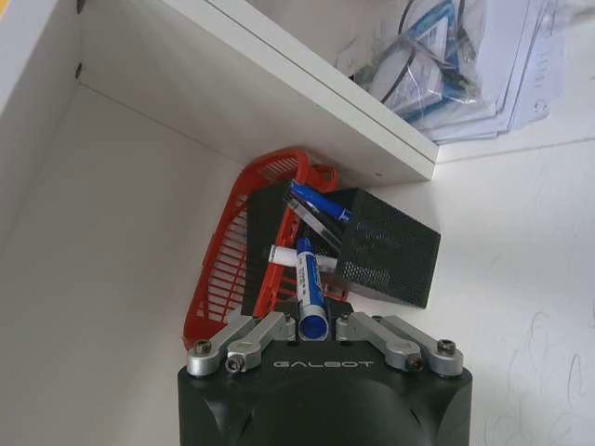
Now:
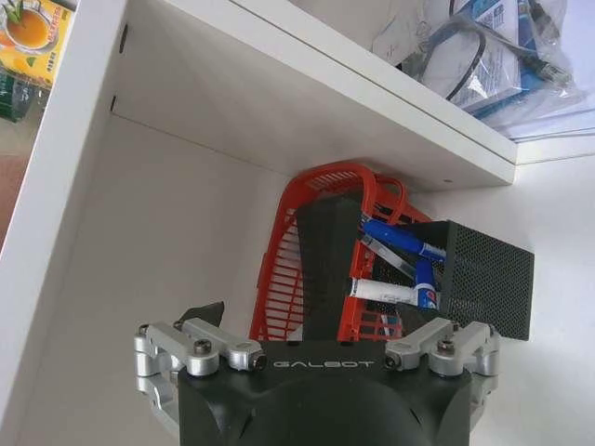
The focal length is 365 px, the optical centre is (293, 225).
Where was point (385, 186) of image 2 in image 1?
[322, 174]
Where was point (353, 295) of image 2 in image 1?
[272, 260]
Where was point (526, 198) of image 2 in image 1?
[440, 191]
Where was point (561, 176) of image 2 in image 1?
[467, 172]
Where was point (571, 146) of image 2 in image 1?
[477, 147]
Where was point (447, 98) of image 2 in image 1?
[382, 101]
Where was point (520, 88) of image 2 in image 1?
[440, 97]
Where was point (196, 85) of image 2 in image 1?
[151, 55]
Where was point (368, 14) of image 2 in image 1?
[336, 31]
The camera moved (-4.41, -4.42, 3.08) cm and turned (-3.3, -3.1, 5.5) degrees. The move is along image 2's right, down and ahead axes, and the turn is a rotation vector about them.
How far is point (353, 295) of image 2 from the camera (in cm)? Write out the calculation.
Same point in image 1: (272, 260)
Lens distortion: small
Without the rotation = (272, 260) rotated by (3.3, 3.1, -5.5) degrees = (294, 240)
Parallax in x = 294 − 353 = -59 px
Pixels from centre = 294 − 293 = 1 px
Depth = (focal length × move right − pixels from centre × move ahead) ÷ parallax = (365 × (-4.41) − 1 × 3.08) ÷ (-59) = (-1609.65 − 3.08) ÷ (-59) = -1612.73 ÷ (-59) = 27.3 cm
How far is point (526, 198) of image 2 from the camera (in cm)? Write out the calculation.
Same point in image 1: (440, 191)
Lens distortion: small
Without the rotation = (440, 191) rotated by (3.3, 3.1, -5.5) degrees = (460, 153)
Parallax in x = 460 − 526 = -66 px
Pixels from centre = 460 − 293 = 167 px
Depth = (focal length × move right − pixels from centre × move ahead) ÷ parallax = (365 × (-4.41) − 167 × 3.08) ÷ (-66) = (-1609.65 − 514.36) ÷ (-66) = -2124.01 ÷ (-66) = 32.2 cm
